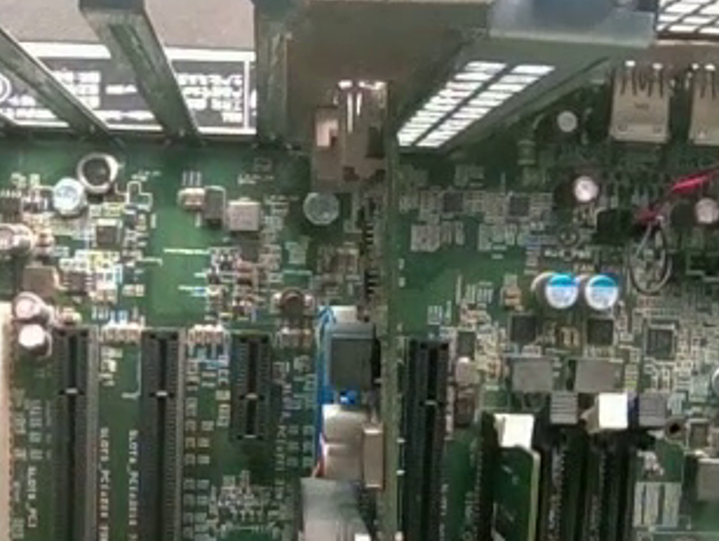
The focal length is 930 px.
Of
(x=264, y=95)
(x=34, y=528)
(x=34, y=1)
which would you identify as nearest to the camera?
(x=34, y=1)

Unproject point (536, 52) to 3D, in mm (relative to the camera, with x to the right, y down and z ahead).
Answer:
(22, -27, 120)

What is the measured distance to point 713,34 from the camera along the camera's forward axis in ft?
0.627

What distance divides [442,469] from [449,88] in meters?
0.105

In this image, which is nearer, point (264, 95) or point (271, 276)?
point (264, 95)

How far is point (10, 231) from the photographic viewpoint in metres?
0.209

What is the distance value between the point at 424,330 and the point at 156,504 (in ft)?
0.249

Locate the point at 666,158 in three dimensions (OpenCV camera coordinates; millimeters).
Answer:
(71, -26, 225)

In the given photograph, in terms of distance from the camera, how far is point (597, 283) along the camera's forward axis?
0.218m

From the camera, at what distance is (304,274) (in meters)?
0.218

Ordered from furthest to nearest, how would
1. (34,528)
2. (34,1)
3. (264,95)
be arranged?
1. (34,528)
2. (264,95)
3. (34,1)

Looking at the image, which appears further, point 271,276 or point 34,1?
point 271,276

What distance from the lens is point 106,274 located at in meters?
0.213

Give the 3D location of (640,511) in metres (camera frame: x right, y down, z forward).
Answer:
(0.068, 0.059, 0.226)

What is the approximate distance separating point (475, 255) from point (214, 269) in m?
0.062

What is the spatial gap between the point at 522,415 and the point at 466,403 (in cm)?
2.0

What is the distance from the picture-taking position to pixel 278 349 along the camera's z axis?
218 mm

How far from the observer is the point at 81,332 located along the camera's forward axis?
0.209 metres

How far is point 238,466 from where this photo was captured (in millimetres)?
216

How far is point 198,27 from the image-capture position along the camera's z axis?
0.399ft

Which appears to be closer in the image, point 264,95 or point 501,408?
point 264,95
